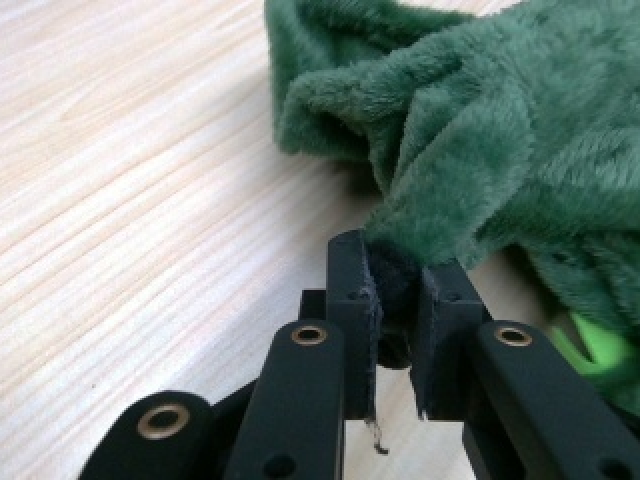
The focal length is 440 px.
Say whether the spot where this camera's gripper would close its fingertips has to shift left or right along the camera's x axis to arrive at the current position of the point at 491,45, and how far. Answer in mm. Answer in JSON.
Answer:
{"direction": "right", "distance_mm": 24}

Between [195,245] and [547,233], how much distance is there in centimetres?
13.0

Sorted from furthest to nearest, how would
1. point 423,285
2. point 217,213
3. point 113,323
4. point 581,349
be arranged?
point 217,213 → point 113,323 → point 581,349 → point 423,285

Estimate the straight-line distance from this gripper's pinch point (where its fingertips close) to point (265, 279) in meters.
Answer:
0.068

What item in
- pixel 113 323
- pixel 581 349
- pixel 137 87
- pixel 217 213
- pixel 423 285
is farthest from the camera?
pixel 137 87

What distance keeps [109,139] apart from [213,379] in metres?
0.128

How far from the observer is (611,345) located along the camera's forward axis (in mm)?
128

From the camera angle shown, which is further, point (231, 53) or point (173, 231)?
point (231, 53)

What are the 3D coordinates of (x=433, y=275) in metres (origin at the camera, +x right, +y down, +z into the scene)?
(0.023, 0.007, 0.088)

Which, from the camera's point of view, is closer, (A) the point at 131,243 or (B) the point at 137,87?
(A) the point at 131,243

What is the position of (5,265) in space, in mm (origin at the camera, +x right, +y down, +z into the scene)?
(-122, 10, 176)

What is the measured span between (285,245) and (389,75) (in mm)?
84

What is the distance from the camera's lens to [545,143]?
103mm

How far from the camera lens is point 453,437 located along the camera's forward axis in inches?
5.45

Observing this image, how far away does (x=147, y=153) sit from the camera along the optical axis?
0.204m

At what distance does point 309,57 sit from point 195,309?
4.13 inches

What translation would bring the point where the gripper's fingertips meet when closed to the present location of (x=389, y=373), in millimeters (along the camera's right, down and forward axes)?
(8, 39, 37)

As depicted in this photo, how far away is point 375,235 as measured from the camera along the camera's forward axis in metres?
0.101

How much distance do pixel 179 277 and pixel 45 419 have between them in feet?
0.202

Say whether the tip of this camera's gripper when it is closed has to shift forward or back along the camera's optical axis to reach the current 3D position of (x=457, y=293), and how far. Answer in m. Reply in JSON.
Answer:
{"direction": "back", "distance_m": 0.033}

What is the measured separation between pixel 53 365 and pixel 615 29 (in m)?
0.198

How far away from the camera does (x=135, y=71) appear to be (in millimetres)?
235

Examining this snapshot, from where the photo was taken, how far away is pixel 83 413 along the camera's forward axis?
146mm

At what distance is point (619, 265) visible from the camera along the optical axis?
132 millimetres

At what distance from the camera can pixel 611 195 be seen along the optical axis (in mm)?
116

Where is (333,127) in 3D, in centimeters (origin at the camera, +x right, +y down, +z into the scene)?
(0.5, -4.2, 16.1)
